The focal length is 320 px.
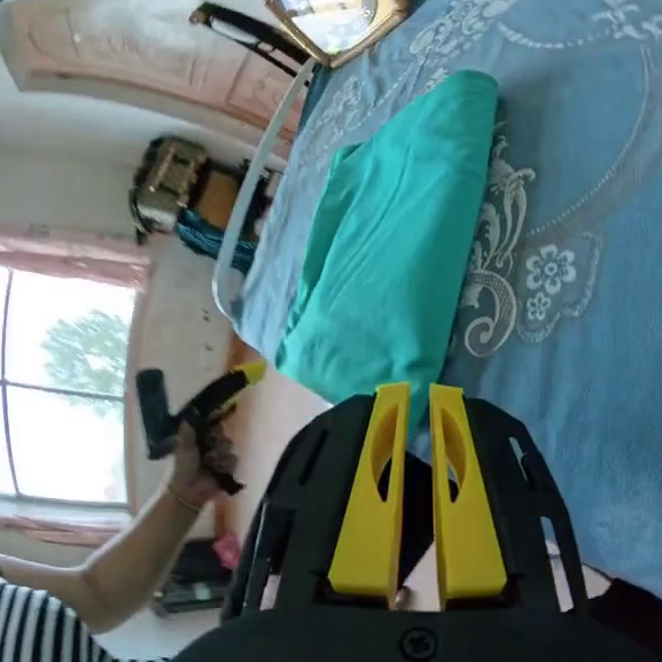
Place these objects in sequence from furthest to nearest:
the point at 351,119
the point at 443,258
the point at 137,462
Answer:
1. the point at 137,462
2. the point at 351,119
3. the point at 443,258

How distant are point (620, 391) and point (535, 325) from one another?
0.07 m

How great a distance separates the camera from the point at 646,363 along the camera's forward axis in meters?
0.12

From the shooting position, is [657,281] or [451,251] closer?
[657,281]

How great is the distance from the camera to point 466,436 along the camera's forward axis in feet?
0.27

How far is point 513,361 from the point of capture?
0.646ft

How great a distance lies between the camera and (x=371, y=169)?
1.273ft

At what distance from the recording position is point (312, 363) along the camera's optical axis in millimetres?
366

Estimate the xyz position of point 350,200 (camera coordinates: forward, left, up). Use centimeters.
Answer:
(42.0, -1.9, 17.4)

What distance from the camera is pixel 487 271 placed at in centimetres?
23.9

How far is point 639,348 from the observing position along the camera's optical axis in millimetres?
124

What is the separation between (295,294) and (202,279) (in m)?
2.85

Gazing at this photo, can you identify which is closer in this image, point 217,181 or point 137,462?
point 217,181

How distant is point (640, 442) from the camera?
109mm

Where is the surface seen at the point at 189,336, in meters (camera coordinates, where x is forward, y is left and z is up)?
(3.207, 1.436, -0.015)

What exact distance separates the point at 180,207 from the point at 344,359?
2114mm

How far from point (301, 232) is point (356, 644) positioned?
668 millimetres

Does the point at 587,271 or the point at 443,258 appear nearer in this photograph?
the point at 587,271

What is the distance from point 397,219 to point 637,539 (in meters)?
0.32

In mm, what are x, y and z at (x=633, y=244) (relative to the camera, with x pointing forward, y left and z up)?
(139, -181, 66)

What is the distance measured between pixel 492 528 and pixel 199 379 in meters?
3.55

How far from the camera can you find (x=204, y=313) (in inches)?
125.35

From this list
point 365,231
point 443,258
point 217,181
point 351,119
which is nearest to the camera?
point 443,258
